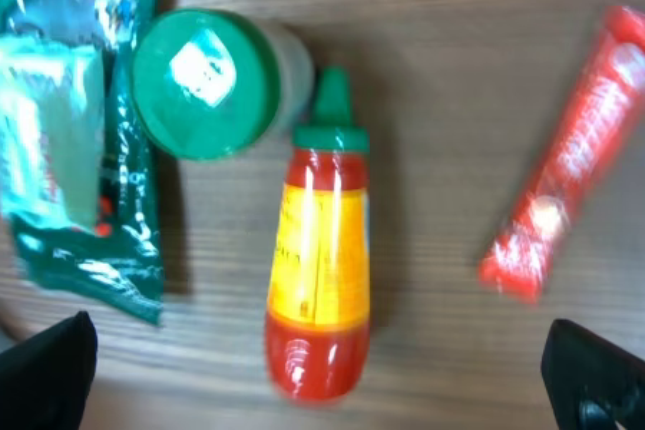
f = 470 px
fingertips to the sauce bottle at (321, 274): 13.9 centimeters
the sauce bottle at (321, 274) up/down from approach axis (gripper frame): down: 7.3 centimeters
